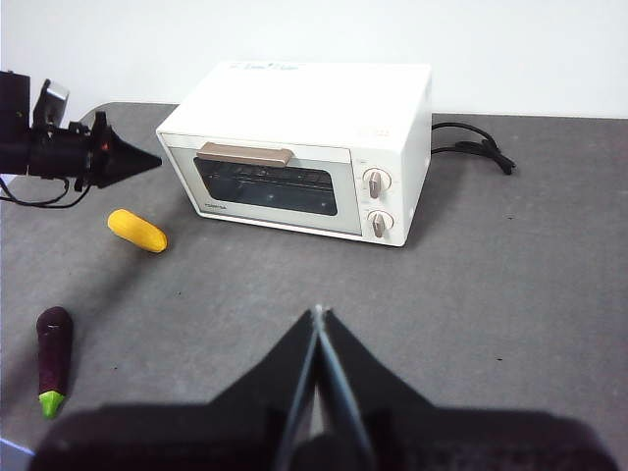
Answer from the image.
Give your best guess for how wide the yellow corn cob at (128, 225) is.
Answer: The width across the yellow corn cob at (128, 225) works out to 4.0 cm.
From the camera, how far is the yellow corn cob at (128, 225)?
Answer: The estimated depth of the yellow corn cob at (128, 225) from the camera is 74.9 cm.
